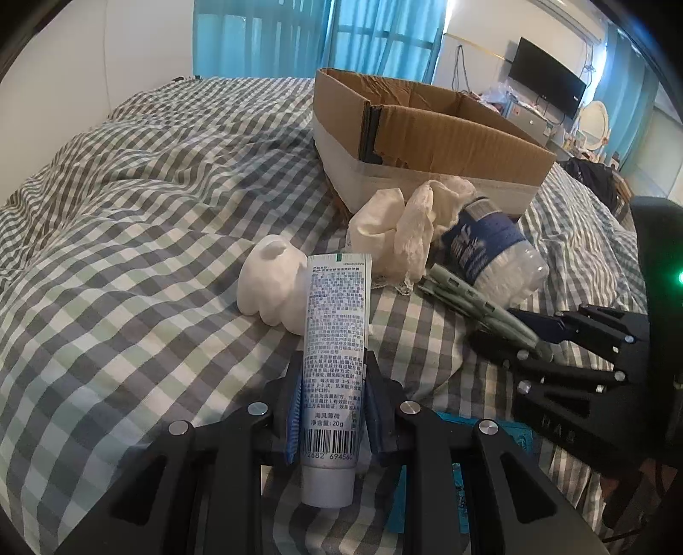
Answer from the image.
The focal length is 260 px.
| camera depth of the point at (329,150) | 20.4 cm |
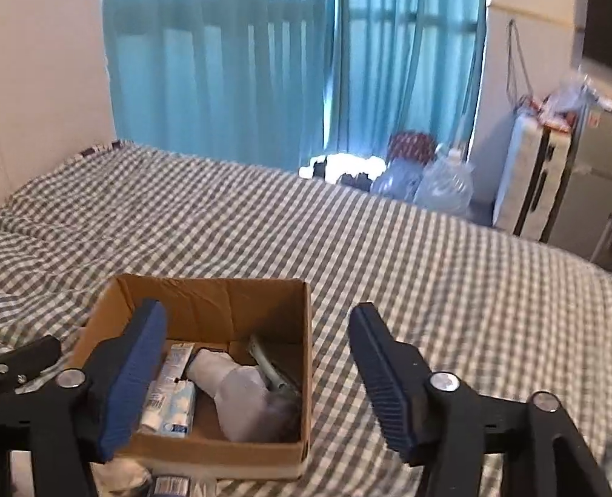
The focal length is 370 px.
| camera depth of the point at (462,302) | 46.4 cm |
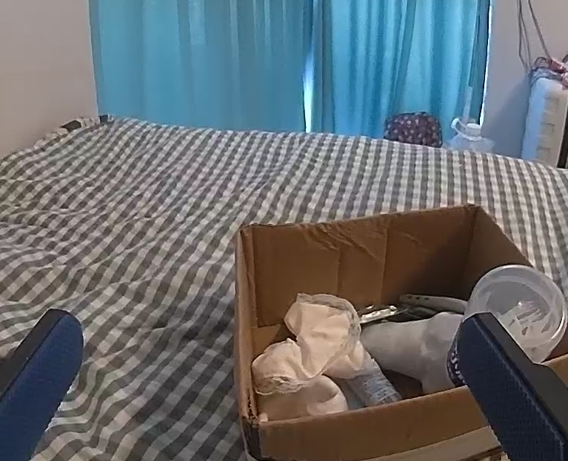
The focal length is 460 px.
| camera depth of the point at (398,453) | 23.4 cm |
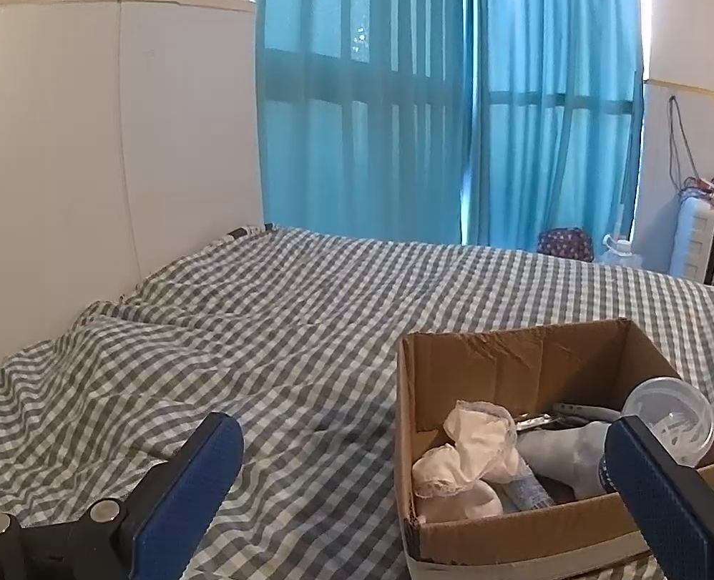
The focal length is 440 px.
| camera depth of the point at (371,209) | 141.8 cm |
